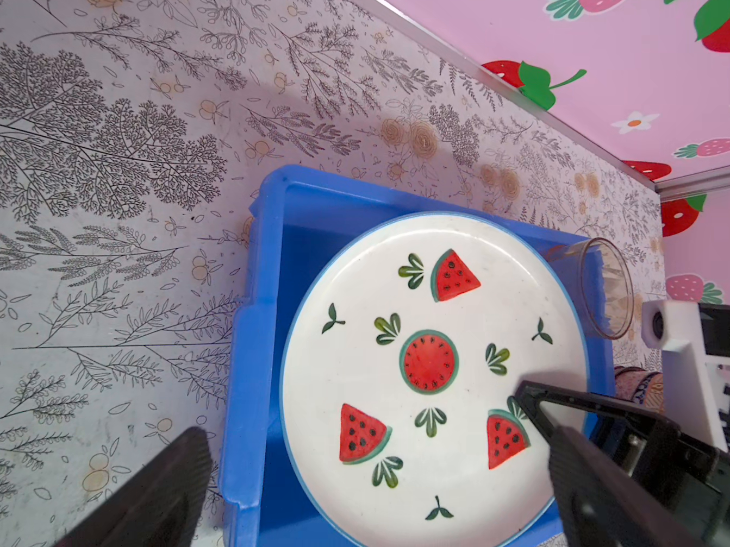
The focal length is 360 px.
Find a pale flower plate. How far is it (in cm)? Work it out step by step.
Position in the image: (436, 313)
Edge pixels: (281, 380), (586, 380)
Size in the image = 586 - 281 = 305 px
Real size ~ 21.1 cm
Depth = focal length * real size / size in the image = 360 * 21.1 / 305 = 24.9 cm
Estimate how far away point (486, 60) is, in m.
0.500
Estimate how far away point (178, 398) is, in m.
0.254
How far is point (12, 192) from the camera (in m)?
0.221
